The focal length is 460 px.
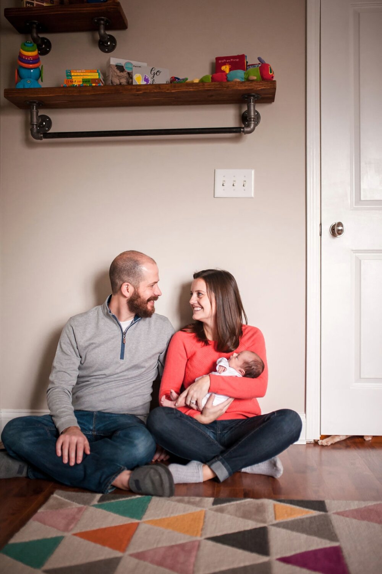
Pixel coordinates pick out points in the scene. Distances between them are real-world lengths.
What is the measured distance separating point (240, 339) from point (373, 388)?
64cm

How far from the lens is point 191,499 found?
138cm

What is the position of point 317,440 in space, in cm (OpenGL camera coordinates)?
(54, -66, -198)

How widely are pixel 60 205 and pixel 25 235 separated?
212 millimetres

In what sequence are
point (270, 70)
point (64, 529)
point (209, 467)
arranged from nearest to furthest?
point (64, 529)
point (209, 467)
point (270, 70)

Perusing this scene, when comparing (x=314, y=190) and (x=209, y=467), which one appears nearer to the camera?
(x=209, y=467)

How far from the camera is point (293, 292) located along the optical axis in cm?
197

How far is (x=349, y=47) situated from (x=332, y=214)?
72 centimetres

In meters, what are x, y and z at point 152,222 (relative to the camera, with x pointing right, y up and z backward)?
(-0.17, 0.28, -2.02)

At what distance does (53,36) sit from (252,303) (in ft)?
4.85

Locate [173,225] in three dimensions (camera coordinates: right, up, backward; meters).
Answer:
(-0.08, 0.27, -2.01)

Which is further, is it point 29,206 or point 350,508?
point 29,206

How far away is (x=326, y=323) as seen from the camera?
6.47 feet

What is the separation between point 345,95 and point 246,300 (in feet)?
3.18

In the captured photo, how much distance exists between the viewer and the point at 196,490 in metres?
1.47

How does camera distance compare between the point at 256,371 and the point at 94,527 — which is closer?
the point at 94,527

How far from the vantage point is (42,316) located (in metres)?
2.07

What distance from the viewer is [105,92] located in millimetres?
1864

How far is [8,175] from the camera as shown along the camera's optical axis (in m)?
2.07

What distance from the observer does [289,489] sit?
4.91ft

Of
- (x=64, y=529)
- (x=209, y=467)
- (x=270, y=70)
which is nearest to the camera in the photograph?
(x=64, y=529)

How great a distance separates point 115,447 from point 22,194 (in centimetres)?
121

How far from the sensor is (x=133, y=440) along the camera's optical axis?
60.3 inches
